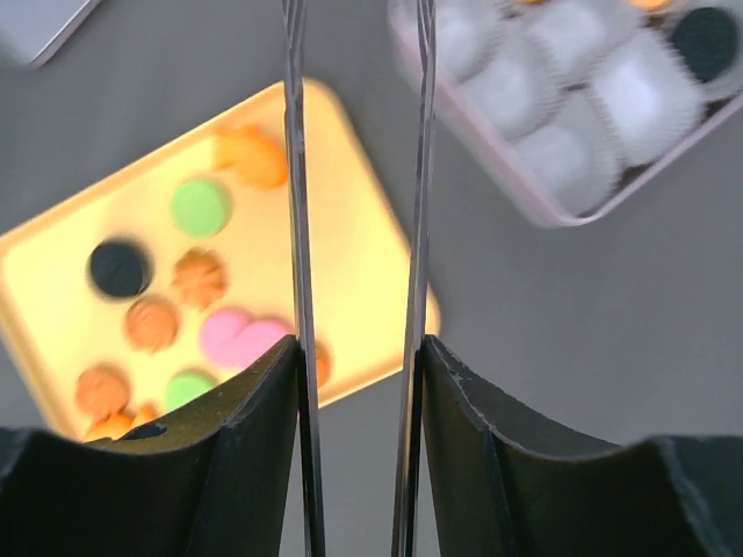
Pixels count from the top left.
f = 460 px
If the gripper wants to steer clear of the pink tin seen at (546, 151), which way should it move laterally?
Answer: left
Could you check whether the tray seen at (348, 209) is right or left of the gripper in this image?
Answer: left
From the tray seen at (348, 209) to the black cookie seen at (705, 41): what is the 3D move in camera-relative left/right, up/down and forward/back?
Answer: 0.229 m to the right, then 0.101 m up, then 0.042 m back
